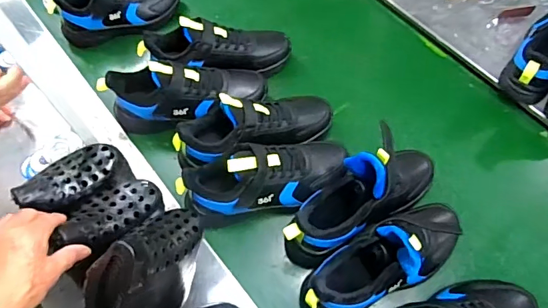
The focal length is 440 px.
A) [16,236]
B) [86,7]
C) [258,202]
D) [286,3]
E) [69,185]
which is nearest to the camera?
[16,236]

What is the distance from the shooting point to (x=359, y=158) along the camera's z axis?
1.975ft

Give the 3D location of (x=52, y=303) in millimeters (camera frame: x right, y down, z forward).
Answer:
(-321, 216, 637)

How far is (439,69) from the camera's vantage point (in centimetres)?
84.1

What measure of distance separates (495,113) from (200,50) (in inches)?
21.29

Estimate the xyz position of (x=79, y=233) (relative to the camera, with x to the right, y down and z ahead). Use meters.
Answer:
(-0.233, 0.095, 0.526)

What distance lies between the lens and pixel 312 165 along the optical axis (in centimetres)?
68.9

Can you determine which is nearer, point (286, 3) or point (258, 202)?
point (258, 202)

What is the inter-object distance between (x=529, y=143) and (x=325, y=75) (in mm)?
384

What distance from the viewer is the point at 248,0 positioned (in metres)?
0.938

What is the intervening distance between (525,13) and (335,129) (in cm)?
45.1

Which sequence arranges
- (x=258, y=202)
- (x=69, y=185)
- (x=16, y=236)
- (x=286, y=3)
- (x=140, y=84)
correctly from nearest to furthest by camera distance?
(x=16, y=236)
(x=69, y=185)
(x=258, y=202)
(x=140, y=84)
(x=286, y=3)

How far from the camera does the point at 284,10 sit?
0.930 meters

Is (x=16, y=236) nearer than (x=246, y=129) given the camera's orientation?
Yes

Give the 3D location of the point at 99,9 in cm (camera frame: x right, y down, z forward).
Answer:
(-33.7, -27.8, 84.6)

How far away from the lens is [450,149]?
2.509ft

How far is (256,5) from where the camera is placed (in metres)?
0.933

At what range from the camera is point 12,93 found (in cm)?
60.6

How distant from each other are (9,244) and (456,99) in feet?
2.387

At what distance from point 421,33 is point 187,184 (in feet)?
1.845

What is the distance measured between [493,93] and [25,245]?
30.79 inches

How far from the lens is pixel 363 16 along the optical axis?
918 millimetres

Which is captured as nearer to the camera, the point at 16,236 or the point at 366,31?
the point at 16,236
